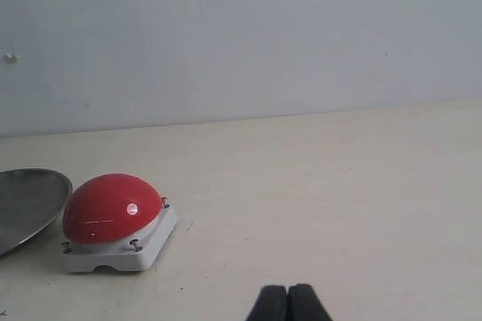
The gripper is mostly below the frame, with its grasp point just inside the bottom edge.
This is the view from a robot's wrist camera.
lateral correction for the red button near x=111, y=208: Left
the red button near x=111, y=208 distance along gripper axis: 26.2 cm
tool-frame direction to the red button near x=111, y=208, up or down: Down
